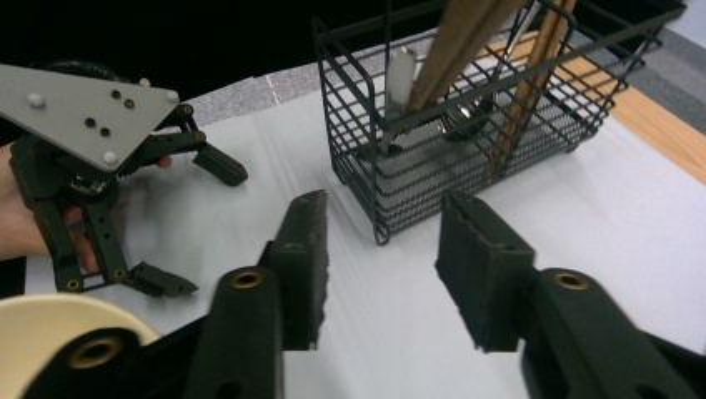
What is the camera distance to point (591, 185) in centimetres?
29.4

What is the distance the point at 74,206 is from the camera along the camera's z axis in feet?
0.714

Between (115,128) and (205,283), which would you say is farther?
(205,283)

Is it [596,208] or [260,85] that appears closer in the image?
[596,208]

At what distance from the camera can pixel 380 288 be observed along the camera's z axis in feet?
0.816

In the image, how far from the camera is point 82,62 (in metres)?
0.196

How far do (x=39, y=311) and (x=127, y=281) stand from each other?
79mm

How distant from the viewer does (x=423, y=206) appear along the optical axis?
0.918 ft

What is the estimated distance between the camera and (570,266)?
254 mm

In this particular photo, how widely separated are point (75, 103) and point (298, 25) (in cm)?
97.0

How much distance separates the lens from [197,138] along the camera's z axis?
0.888 feet

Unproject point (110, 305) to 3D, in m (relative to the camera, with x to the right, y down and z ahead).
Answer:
(-0.093, 0.041, 0.139)

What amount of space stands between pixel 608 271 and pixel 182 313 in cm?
29.5

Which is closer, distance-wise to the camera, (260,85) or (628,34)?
(628,34)

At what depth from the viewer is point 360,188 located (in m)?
0.265

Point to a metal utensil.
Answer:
(400, 75)

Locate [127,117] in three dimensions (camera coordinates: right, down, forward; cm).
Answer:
(-11.6, -4.2, 18.6)

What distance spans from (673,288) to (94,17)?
1.067 meters
